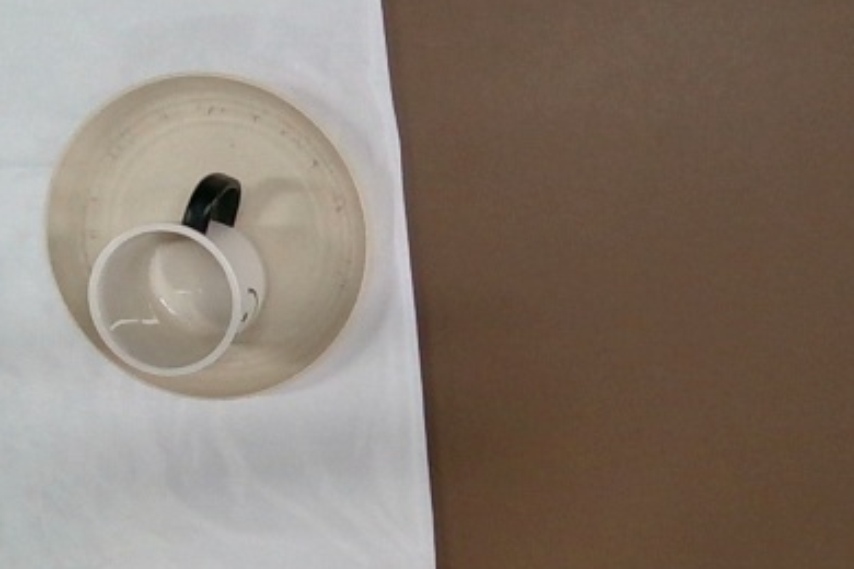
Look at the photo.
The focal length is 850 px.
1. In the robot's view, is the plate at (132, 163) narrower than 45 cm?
Yes.
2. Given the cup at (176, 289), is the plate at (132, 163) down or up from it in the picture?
Up.
